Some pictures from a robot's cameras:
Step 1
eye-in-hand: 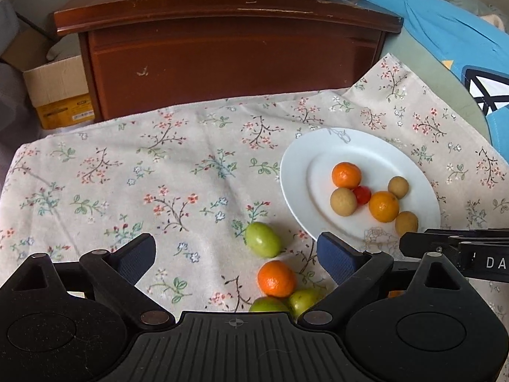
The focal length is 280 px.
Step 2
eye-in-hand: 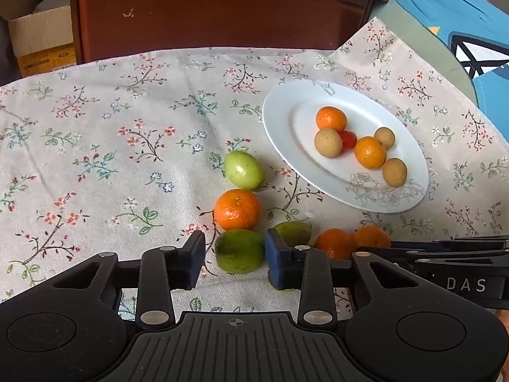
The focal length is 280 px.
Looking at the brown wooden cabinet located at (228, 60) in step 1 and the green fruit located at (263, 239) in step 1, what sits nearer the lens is the green fruit.
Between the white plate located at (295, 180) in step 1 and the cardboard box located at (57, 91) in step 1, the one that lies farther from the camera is the cardboard box.
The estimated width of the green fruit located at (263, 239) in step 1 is 25mm.
